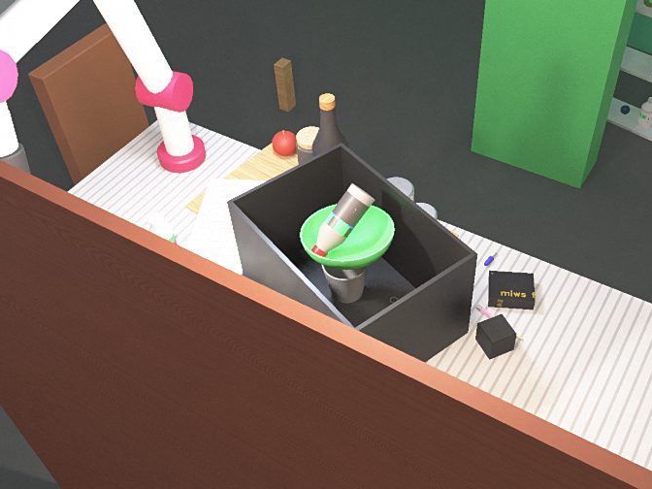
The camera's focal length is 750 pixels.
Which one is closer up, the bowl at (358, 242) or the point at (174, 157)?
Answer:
bowl at (358, 242)
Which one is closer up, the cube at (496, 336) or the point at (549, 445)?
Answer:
point at (549, 445)
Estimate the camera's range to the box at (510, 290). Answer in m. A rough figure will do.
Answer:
1.4
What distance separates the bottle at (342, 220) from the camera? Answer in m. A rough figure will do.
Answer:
1.3
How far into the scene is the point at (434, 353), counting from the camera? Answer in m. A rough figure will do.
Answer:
1.4
